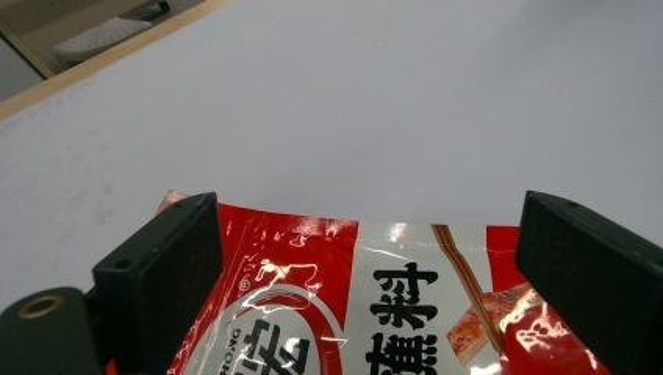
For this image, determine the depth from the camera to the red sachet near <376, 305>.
14cm.
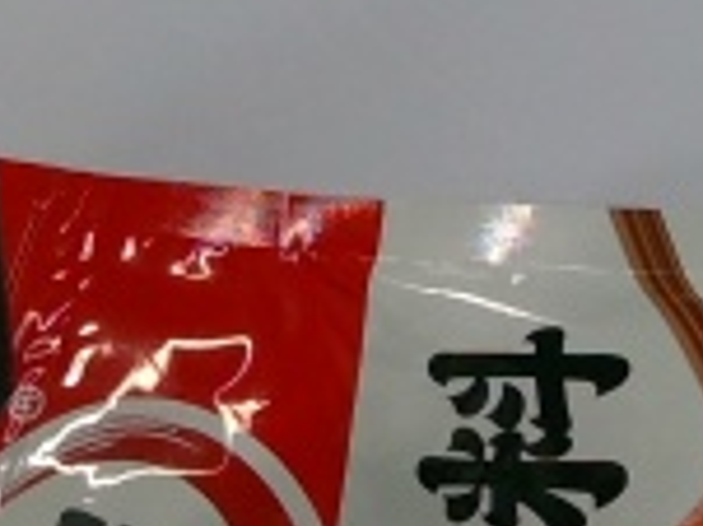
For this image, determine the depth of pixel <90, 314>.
16cm.
